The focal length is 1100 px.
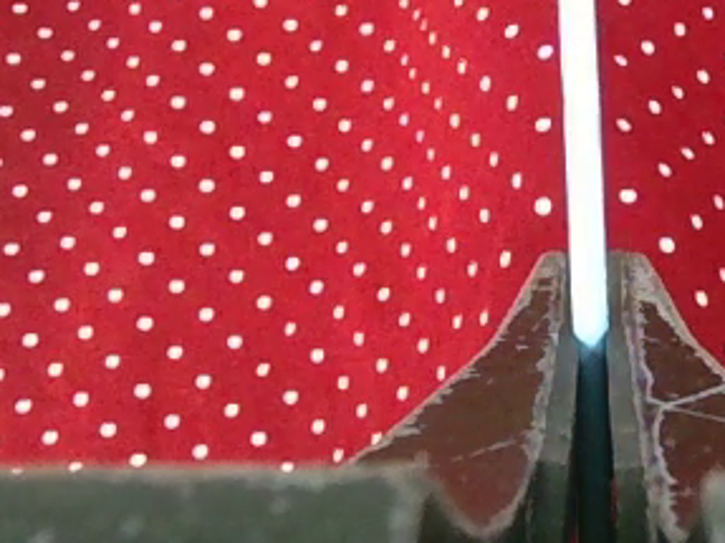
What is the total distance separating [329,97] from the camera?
30.3 centimetres

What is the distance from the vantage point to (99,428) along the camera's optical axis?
0.306 meters

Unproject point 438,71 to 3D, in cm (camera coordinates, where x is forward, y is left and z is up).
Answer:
(28.0, -2.0, 5.1)

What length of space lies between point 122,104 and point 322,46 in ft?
0.196

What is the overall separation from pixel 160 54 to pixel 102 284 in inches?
2.64

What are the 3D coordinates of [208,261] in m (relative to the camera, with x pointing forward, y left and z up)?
(0.304, 0.038, 0.003)

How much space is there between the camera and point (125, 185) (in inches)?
12.53

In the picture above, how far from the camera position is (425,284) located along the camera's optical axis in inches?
10.78

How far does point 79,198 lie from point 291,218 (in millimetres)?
63

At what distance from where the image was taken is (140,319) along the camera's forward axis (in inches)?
12.10

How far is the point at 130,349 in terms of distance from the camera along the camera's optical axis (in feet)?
1.006

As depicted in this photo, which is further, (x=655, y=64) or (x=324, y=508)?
(x=655, y=64)

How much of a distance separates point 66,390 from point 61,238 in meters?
0.042

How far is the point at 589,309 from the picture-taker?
11.8 centimetres

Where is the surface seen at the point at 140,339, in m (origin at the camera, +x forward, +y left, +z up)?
(0.306, 0.055, -0.017)

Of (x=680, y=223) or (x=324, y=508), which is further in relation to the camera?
(x=680, y=223)

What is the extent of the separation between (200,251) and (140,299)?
0.020m

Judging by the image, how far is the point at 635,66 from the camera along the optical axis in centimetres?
26.0

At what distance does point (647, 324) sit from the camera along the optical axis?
0.111 m

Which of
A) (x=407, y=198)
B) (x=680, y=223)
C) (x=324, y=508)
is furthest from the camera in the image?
(x=407, y=198)

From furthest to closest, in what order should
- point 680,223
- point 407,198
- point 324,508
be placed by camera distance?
point 407,198
point 680,223
point 324,508

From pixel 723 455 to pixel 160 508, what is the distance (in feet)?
0.176
